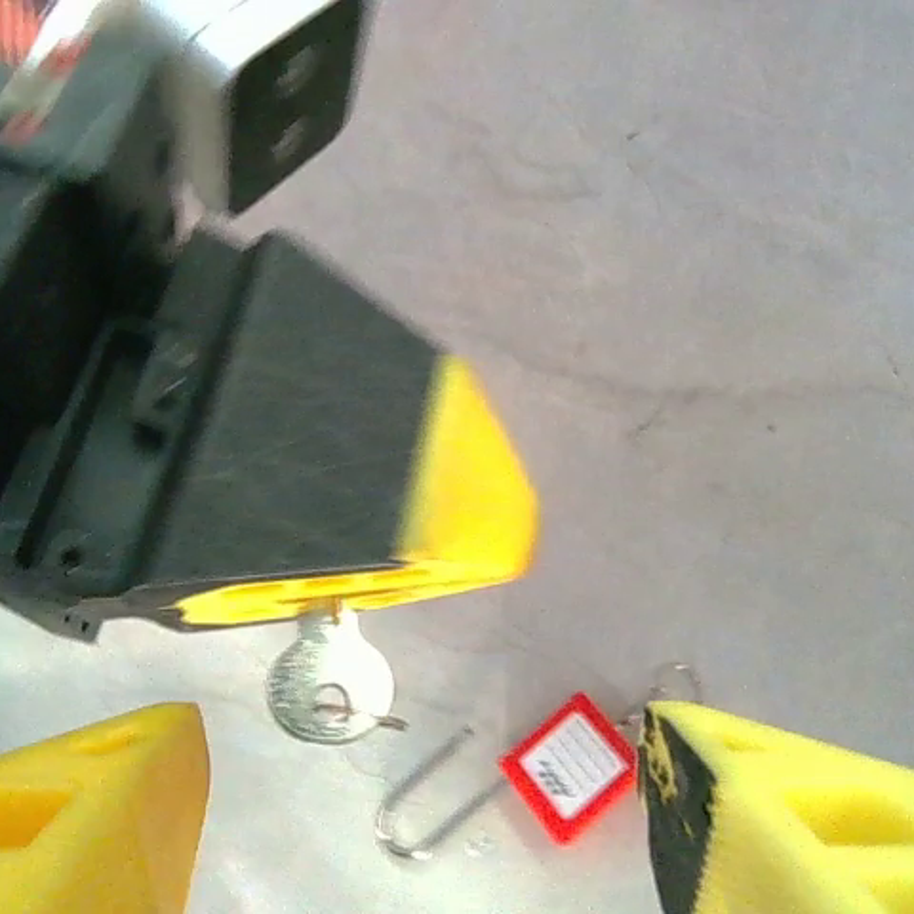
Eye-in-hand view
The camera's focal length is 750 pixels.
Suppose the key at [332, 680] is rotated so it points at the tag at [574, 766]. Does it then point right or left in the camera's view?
right
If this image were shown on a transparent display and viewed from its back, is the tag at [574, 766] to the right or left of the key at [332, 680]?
left
